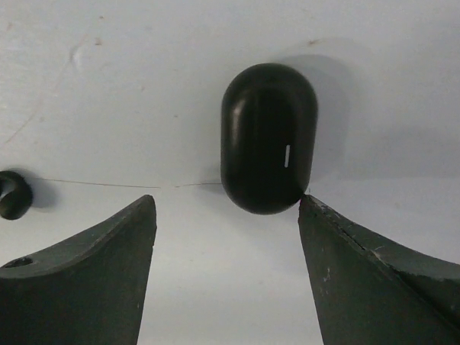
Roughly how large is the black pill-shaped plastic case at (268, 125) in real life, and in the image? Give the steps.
True span ≈ 6.3 cm
Opposite edges: (267, 214), (270, 63)
Apparent span = √((270 - 267)² + (214 - 63)²) = 151 px
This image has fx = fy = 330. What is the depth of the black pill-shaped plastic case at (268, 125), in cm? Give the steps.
Distance from the camera = focal length · true span / apparent span = 330 · 6.3 / 151 = 13.8 cm
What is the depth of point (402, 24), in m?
0.129
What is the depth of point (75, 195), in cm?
17.3
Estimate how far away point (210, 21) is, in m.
0.133
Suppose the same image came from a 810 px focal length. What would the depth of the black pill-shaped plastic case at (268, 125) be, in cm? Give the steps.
Distance from the camera = focal length · true span / apparent span = 810 · 6.3 / 151 = 33.8 cm
